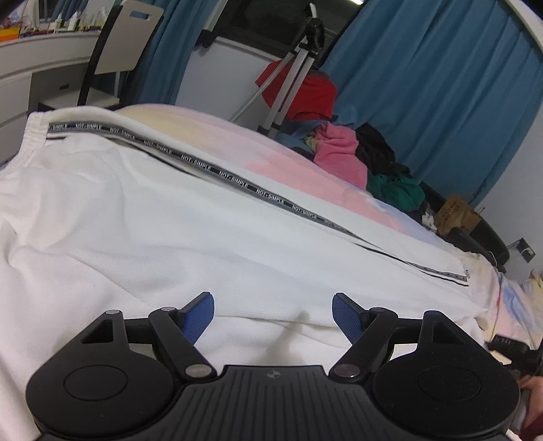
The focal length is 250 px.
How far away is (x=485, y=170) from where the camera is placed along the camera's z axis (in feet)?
5.28

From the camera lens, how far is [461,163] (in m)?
1.62

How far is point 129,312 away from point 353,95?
5.581ft

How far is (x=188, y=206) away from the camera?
243 millimetres

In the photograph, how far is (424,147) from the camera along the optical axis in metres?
1.60

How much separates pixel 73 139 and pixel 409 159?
1.96 metres

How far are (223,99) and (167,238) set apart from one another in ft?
5.34

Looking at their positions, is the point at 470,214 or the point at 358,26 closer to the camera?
the point at 358,26

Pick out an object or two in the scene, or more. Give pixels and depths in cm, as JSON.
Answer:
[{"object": "chair", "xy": [115, 51], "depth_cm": 72.5}, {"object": "tripod", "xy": [288, 74], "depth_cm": 92.9}]

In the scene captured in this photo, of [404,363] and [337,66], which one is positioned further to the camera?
[337,66]

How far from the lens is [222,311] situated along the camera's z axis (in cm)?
17.6

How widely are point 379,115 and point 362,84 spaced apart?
25.7cm

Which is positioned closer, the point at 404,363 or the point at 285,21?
the point at 404,363

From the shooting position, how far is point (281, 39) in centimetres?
134.6

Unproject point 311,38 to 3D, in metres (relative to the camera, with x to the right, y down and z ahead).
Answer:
(0.136, -0.791, 0.799)

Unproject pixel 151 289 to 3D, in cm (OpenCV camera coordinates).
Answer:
(-8.8, 3.9, 16.0)

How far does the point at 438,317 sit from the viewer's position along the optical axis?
8.0 centimetres

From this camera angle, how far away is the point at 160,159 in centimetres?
27.9
